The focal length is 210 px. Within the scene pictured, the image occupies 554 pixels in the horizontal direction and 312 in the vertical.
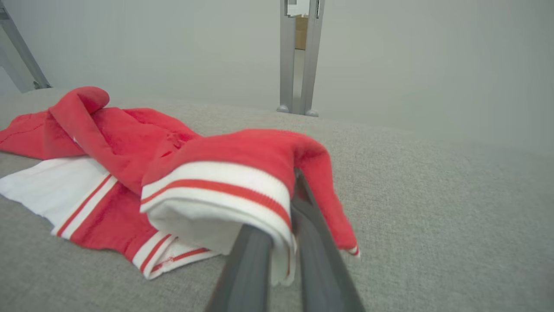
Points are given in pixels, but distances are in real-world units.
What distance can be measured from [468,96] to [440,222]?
0.50m

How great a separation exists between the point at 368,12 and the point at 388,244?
0.49 meters

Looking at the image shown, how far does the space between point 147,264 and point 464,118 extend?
0.70 meters

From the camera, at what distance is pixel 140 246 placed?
0.15 metres

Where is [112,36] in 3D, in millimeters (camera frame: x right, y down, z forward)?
(-500, -365, 641)

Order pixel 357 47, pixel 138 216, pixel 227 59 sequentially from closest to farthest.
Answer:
pixel 138 216
pixel 357 47
pixel 227 59

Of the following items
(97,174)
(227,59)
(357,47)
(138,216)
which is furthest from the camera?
(227,59)

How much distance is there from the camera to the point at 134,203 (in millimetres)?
173

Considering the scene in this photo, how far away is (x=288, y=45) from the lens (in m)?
0.54

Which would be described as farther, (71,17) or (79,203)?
(71,17)

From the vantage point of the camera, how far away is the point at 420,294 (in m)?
0.13

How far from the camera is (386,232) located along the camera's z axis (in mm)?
165

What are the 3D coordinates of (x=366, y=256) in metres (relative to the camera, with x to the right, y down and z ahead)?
(0.065, 0.072, 0.150)

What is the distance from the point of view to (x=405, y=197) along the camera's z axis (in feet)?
0.64

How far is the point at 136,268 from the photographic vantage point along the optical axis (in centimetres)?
14.1

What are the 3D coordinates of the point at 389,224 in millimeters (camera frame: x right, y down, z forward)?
(92, 56, 171)

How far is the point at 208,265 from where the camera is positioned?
0.469 feet

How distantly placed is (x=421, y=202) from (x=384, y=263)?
7.8 cm

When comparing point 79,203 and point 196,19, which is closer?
point 79,203

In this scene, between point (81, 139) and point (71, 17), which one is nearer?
point (81, 139)

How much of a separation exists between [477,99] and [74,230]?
0.74 metres

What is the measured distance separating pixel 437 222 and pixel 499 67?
0.51 meters

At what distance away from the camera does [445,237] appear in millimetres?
162
